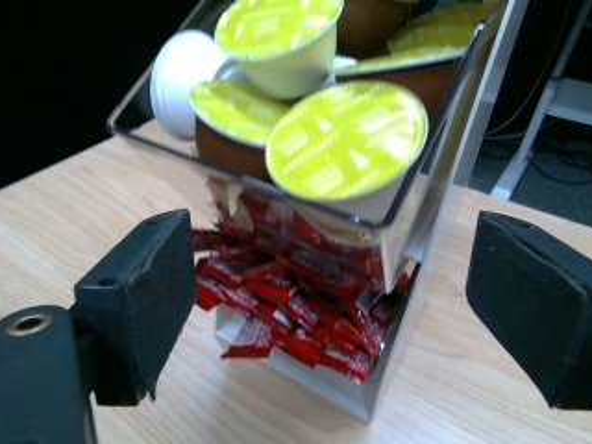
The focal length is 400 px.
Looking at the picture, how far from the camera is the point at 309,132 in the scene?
0.447 ft

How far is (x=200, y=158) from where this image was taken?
0.159 m

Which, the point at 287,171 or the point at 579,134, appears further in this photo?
the point at 579,134

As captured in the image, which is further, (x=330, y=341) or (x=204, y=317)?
(x=204, y=317)

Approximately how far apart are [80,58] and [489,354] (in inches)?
48.23

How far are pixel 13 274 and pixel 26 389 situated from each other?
0.395 m

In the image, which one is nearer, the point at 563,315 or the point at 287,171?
the point at 563,315

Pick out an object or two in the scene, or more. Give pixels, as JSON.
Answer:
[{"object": "clear box", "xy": [424, 230]}]

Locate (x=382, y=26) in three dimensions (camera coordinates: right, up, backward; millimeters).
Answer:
(44, 100, -205)

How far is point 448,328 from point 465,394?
2.26 inches

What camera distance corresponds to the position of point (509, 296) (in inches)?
3.37

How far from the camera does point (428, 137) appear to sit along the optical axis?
0.418 feet

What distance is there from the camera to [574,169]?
1767 millimetres

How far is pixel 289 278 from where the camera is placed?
0.749ft

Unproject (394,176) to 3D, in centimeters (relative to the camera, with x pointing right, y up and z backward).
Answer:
(2.9, 1.3, -11.6)

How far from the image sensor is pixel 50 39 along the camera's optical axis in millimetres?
1025

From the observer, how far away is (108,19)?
3.685 ft

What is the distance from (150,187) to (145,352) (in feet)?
1.438
